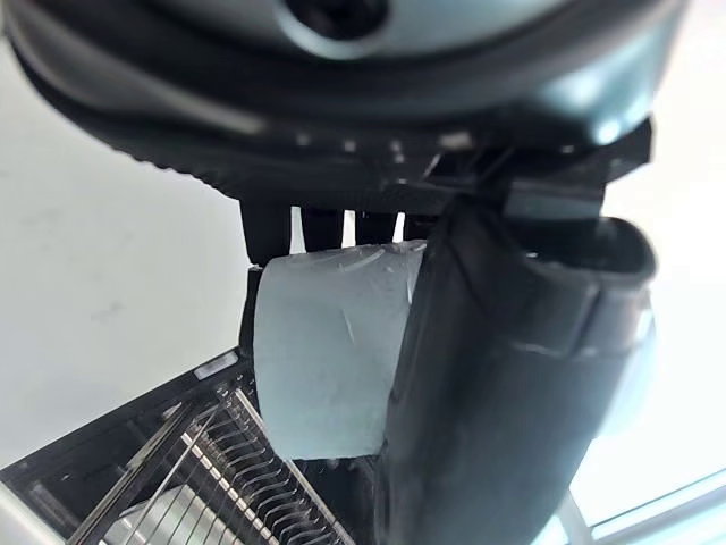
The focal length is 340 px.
How distant is the spot at pixel <394, 392> from the spot at pixel <16, 472>? Measure in centimeters. The actual distance between the spot at pixel <16, 472> and the spot at pixel <394, 392> is close to 72.3 cm.
Is the spot at pixel <394, 392> less than 6 cm from the camera? Yes or no? no
Find the difference in distance from the camera, the spot at pixel <16, 472> versus the spot at pixel <449, 199>. Measure in centimeters. Relative to the camera, the spot at pixel <16, 472> is deeper than the spot at pixel <449, 199> by 41.8 cm.
If I'm looking through this camera, how far away is the spot at pixel <275, 429>? Measure in centimeters. The spot at pixel <275, 429> has a depth from the camera of 9.8 cm.
